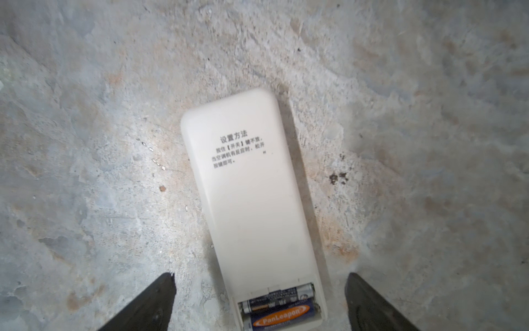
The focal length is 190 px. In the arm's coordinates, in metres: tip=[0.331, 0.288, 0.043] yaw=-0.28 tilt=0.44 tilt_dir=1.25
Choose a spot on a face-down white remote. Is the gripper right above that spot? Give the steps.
Face-down white remote: pixel (246, 200)
Spot straight below the gripper: (252, 274)
Error right in the image ≈ -0.004 m
Error up in the image ≈ 0.038 m
Image right, in the arm's axes = (cos(yaw), sin(yaw)) = (cos(-0.28), sin(-0.28)) = (0.961, -0.276)
Image up, in the arm's axes = (-sin(yaw), cos(yaw)) = (0.276, 0.961)
Move = error right × image right + error up × image up = -0.004 × (0.961, -0.276) + 0.038 × (0.276, 0.961) = (0.007, 0.038) m
New position = tip + move = (0.331, 0.288) + (0.007, 0.038) = (0.338, 0.326) m
Length of the move = √(0.007² + 0.038²) = 0.039 m
Lined up (within 0.02 m)? 0.039 ≥ 0.02, so no
